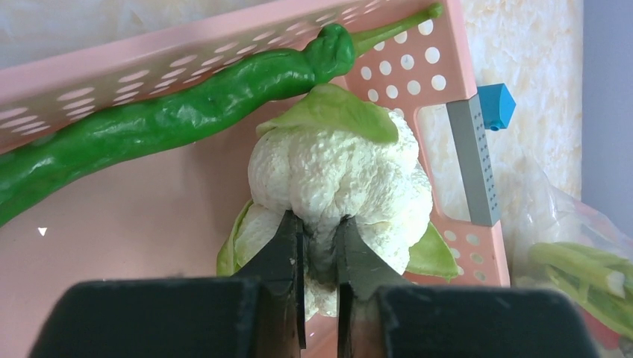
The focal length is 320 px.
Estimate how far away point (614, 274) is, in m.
0.244
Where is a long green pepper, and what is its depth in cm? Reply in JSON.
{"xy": [133, 130], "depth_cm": 12.1}
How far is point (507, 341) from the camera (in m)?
0.029
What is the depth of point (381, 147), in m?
0.129
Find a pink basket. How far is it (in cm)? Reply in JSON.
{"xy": [80, 239], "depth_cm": 14.3}
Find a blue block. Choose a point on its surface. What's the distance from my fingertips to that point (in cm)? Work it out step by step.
Where the fingertips would meet: pixel (321, 221), depth: about 14.9 cm
Blue block: pixel (497, 102), depth: about 29.0 cm
Ahead = object depth - fingertip depth = 29.0 - 14.9 = 14.1 cm
Right of the fingertips: about 15.9 cm
Down from the fingertips: about -8.9 cm
Total distance = sqrt(ahead^2 + right^2 + down^2) = sqrt(14.1^2 + 15.9^2 + (-8.9)^2) = 23.0 cm
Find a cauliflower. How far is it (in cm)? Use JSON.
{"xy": [326, 174], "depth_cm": 11.9}
